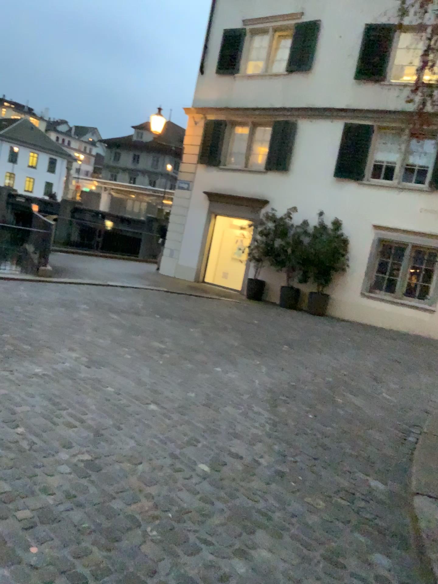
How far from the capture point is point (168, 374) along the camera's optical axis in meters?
4.82

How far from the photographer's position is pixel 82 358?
16.0 ft

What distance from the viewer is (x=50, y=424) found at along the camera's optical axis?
312 cm

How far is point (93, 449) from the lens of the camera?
287cm

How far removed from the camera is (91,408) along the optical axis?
3.52 m

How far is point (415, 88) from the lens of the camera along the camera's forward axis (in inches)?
129

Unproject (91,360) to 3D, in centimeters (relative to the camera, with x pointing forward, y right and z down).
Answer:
(483, -126, 74)

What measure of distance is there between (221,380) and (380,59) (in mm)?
3170

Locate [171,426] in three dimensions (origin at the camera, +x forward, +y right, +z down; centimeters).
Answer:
(345, -33, 100)

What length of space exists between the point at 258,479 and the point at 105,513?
983 mm

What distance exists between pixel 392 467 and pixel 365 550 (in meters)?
1.34

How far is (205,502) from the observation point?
2494 millimetres

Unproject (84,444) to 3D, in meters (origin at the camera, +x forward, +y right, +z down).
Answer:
(2.91, -0.80, 0.95)

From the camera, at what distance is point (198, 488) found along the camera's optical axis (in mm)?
2625

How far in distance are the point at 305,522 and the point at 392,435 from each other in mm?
2132

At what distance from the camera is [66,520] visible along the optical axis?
2.14 metres

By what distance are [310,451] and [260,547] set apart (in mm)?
1375
